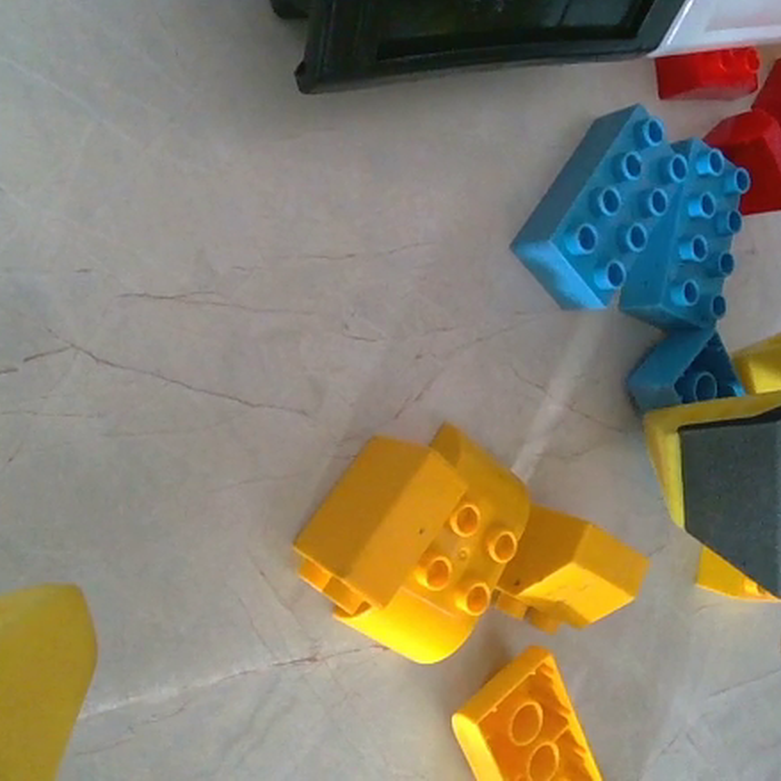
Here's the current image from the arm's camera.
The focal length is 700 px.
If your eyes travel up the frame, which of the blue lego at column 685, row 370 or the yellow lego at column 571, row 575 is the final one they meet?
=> the blue lego
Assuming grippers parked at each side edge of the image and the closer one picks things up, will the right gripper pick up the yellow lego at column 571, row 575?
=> yes
